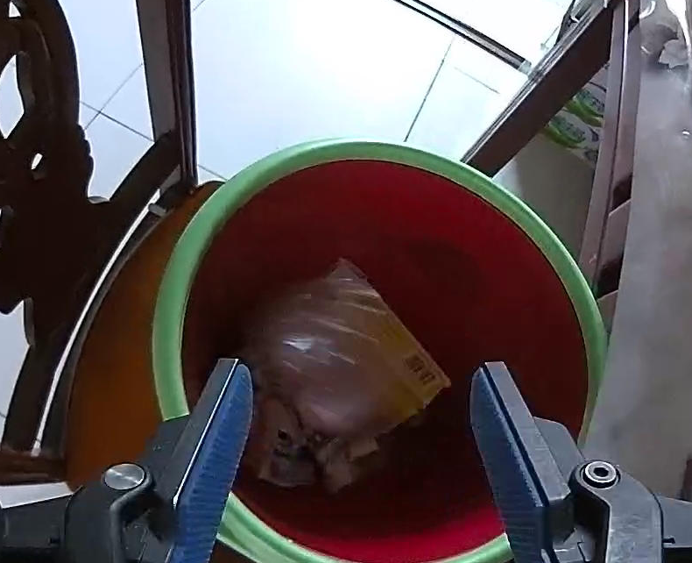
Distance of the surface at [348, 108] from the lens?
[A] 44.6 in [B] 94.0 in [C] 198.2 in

[A] 44.6 in

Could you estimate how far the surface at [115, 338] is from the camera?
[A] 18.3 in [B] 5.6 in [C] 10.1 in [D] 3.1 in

[A] 18.3 in

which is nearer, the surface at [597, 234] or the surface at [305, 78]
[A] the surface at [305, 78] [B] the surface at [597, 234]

[B] the surface at [597, 234]

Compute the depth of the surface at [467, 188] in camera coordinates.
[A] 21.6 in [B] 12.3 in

[B] 12.3 in

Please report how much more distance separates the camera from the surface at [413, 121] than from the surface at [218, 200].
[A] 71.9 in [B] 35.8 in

[B] 35.8 in

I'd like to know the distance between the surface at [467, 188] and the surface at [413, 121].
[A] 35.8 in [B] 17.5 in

[A] 35.8 in

